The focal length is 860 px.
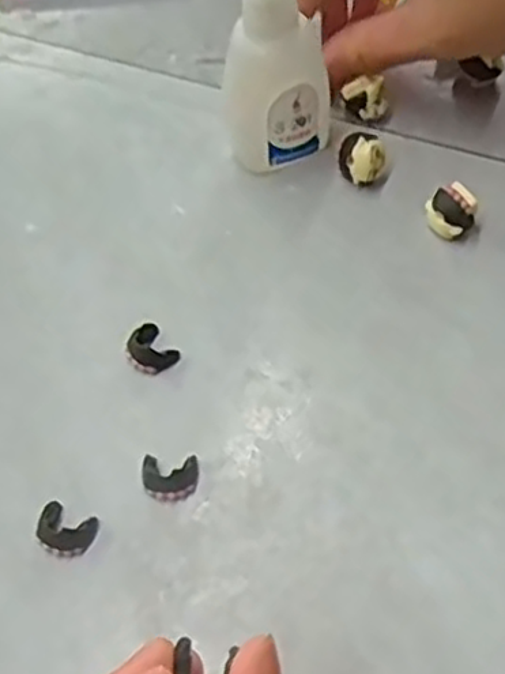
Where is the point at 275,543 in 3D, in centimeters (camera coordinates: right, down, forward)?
(0.6, 5.8, 23.7)

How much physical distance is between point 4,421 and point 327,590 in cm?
11.1

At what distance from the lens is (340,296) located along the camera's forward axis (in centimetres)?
28.4

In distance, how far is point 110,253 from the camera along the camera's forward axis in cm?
30.0

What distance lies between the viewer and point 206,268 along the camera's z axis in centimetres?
29.3

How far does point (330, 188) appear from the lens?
30.8cm

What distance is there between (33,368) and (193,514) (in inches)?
2.84

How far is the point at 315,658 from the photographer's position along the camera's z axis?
0.217 metres

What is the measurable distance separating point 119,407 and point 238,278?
6.0cm

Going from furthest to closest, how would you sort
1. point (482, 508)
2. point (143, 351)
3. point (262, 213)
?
point (262, 213)
point (143, 351)
point (482, 508)

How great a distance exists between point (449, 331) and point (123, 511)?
4.58 inches

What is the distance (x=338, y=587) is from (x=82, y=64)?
231 millimetres

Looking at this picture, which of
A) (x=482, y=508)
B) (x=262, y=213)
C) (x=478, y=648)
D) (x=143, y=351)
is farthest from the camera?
(x=262, y=213)

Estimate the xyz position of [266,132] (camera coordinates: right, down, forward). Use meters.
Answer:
(0.005, -0.068, 0.303)

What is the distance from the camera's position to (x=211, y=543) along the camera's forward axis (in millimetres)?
239

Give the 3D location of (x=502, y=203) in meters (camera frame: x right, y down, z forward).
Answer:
(0.087, -0.046, 0.301)

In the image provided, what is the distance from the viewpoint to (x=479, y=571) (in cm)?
22.6

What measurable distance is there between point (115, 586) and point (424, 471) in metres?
0.094

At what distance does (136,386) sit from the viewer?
10.61 inches

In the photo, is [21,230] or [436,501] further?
[21,230]

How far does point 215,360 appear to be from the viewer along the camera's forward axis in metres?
0.274

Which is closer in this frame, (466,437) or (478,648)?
(478,648)

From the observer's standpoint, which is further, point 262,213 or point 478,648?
point 262,213
